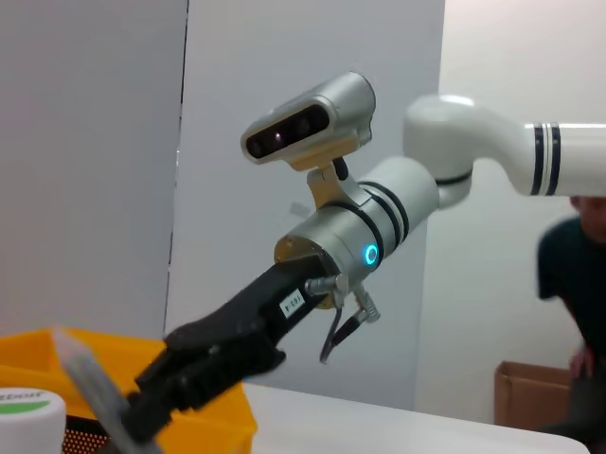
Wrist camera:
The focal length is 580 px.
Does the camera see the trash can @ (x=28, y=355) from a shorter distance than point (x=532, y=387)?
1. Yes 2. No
1.
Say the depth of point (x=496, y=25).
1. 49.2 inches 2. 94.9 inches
2.
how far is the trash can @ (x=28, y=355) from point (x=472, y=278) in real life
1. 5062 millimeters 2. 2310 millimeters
2.
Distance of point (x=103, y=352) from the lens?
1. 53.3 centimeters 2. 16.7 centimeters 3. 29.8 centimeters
1.
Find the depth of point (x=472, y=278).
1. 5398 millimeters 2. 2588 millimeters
2.
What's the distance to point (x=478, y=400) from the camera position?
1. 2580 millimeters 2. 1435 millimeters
1.
